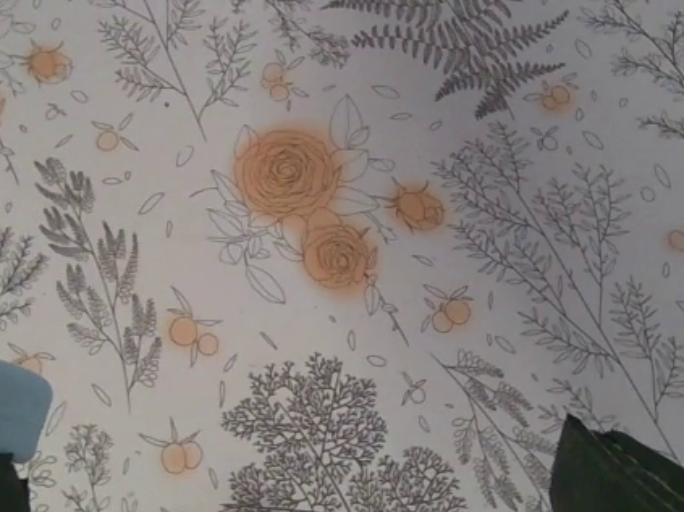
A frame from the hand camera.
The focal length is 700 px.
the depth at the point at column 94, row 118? 29.0 cm
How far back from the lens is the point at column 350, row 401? 26.7 cm
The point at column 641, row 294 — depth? 28.7 cm
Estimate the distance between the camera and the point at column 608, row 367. 27.8 cm
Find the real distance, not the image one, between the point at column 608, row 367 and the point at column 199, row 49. 21.6 cm
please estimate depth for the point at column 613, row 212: 29.6 cm
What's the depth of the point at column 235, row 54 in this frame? 30.3 cm
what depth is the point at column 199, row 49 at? 30.3 cm
